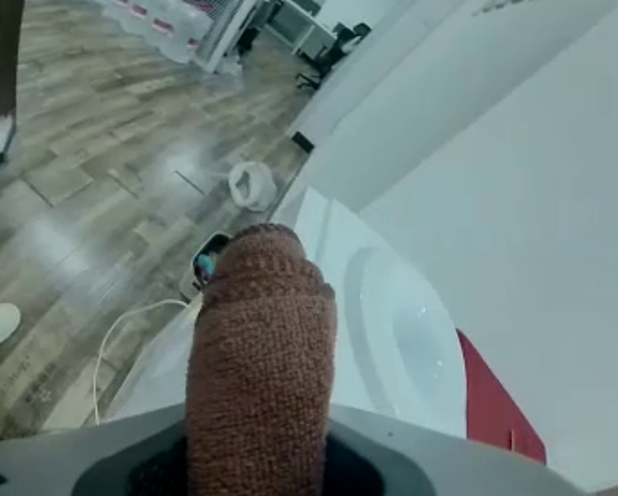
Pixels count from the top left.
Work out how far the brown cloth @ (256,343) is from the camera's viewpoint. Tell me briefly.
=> Seen from the camera, the brown cloth @ (256,343) lies at a depth of 2.7 inches.
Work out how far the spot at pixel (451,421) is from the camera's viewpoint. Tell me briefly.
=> Seen from the camera, the spot at pixel (451,421) lies at a depth of 8.2 inches.
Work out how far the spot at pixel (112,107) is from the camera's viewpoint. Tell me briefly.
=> Seen from the camera, the spot at pixel (112,107) lies at a depth of 46.6 inches.
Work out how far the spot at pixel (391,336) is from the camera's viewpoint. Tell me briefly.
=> Seen from the camera, the spot at pixel (391,336) lies at a depth of 8.0 inches.
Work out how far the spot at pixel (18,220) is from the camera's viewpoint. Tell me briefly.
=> Seen from the camera, the spot at pixel (18,220) lies at a depth of 25.2 inches.
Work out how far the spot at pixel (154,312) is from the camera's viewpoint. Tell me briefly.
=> Seen from the camera, the spot at pixel (154,312) lies at a depth of 34.0 inches.
